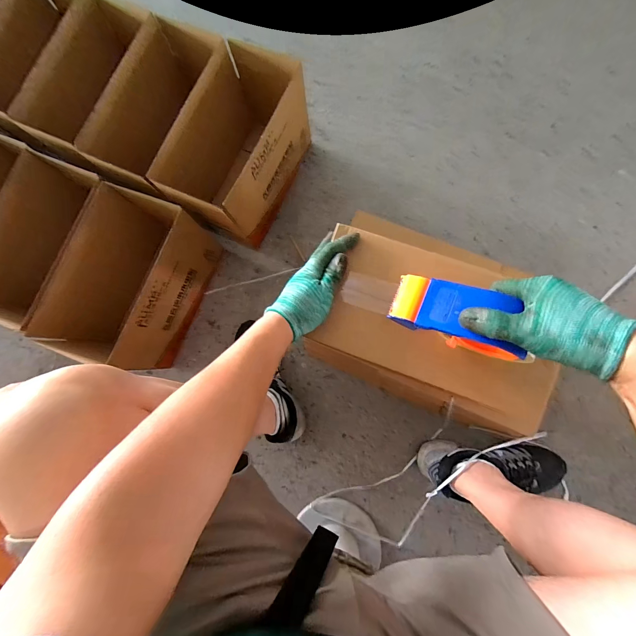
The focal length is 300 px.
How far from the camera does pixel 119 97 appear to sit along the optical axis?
67.4 cm

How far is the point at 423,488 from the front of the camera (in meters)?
0.69

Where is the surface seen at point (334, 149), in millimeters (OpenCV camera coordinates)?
(45, -450, 808)

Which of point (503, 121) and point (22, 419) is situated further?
point (503, 121)

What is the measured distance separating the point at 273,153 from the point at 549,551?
0.79 m

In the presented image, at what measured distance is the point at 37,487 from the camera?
0.26 meters

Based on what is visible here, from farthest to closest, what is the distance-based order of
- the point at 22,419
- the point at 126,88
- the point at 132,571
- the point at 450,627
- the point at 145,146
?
the point at 145,146, the point at 126,88, the point at 450,627, the point at 22,419, the point at 132,571

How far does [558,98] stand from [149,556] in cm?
114.9

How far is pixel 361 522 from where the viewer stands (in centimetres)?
67.0

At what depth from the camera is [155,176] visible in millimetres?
620

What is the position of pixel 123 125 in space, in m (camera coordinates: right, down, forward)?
(-0.450, -0.447, 0.701)

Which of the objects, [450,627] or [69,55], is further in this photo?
[69,55]

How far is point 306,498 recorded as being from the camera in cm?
69.9

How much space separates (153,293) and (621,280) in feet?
3.38

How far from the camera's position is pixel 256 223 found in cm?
71.8

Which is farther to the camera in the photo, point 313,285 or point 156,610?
point 313,285

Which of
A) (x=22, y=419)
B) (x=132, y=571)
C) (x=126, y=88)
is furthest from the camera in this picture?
(x=126, y=88)

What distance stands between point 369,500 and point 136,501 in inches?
24.02

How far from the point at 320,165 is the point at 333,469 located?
765 millimetres

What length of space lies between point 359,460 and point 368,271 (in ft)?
1.57

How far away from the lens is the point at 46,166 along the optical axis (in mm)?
686

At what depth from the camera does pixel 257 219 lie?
0.72 meters

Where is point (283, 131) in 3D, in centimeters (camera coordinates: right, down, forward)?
(-7.4, -39.7, 64.2)
